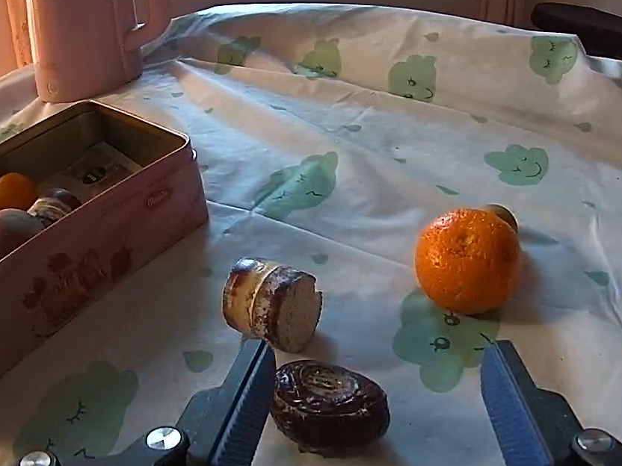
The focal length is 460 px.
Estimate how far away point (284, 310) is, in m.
0.17
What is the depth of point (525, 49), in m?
0.36
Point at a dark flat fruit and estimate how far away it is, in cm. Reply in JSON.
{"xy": [331, 408], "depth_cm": 13.3}
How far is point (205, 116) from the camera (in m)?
0.36
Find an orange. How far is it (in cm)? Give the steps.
Pixel: (468, 261)
Edges: (467, 207), (467, 315)
Span in pixels = 315 - 207 = 108 px
True span: about 4.6 cm
Depth = focal length * true span / span in pixels = 460 * 4.6 / 108 = 19.6 cm
